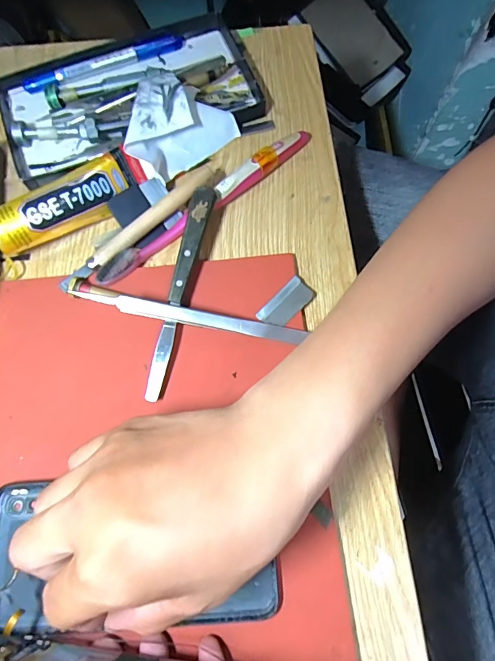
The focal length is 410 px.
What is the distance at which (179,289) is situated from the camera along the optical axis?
0.854ft

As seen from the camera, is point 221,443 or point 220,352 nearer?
point 221,443

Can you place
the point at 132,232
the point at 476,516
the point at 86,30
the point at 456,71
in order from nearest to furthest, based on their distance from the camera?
1. the point at 132,232
2. the point at 476,516
3. the point at 456,71
4. the point at 86,30

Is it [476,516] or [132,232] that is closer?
[132,232]

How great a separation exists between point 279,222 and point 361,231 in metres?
0.109

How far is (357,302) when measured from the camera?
21.0 cm

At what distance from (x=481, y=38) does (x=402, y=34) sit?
201 mm

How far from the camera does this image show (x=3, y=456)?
0.239 m

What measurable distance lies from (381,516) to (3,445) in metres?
0.227

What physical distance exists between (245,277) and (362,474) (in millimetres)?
145

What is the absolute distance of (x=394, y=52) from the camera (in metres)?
0.638

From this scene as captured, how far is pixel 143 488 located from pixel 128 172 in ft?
0.713

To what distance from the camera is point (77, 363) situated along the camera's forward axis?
0.264 m

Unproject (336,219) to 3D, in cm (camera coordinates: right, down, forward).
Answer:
(6.5, -8.1, 29.8)

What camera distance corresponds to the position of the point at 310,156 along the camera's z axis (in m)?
0.314

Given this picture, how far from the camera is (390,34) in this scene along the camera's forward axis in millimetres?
632

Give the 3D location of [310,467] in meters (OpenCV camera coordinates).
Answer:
(0.026, 0.058, 0.172)

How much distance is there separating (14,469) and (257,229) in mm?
218

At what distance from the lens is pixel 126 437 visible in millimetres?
184

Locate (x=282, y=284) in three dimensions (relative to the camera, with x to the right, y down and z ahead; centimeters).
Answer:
(2.4, -3.1, 27.8)

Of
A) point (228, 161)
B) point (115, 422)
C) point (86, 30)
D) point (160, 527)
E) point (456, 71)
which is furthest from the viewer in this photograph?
point (86, 30)

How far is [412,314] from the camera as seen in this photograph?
200mm

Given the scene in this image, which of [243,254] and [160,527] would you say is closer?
[160,527]
